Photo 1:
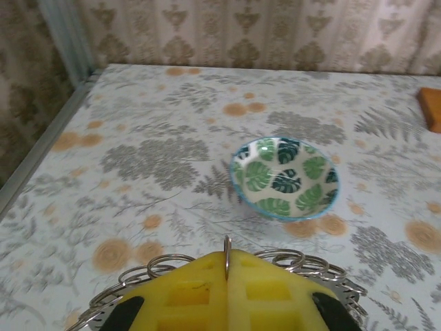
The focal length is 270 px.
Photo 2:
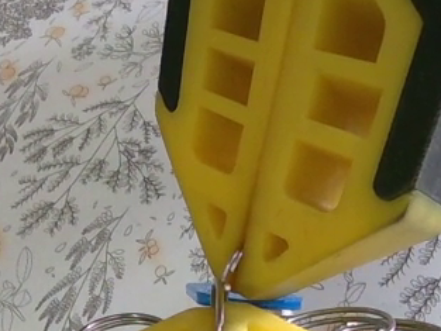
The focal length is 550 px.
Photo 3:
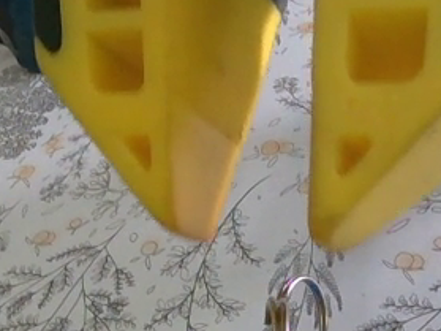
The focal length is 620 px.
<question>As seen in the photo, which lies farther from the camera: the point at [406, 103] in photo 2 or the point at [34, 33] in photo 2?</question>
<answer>point at [34, 33] in photo 2</answer>
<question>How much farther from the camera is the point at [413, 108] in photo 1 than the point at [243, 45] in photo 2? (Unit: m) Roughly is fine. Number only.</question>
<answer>0.41</answer>
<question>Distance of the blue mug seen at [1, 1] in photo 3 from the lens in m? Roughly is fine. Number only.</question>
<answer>0.46</answer>
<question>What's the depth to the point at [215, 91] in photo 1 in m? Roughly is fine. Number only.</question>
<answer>0.52</answer>
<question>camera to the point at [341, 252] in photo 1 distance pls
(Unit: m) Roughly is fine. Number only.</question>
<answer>0.30</answer>
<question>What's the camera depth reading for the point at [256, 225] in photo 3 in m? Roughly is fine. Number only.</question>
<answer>0.33</answer>
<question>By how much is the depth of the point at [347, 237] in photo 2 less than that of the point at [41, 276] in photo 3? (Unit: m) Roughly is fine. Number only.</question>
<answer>0.25</answer>
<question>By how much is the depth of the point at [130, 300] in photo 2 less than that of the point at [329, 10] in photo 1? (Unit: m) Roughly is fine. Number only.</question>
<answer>0.24</answer>
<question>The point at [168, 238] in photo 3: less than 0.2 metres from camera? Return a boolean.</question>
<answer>False</answer>
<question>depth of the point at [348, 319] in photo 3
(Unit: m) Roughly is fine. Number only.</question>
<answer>0.27</answer>
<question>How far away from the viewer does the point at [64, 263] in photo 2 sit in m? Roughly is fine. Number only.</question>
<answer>0.29</answer>
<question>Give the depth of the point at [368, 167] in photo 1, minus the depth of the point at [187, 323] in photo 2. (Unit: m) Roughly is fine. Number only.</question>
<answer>0.30</answer>
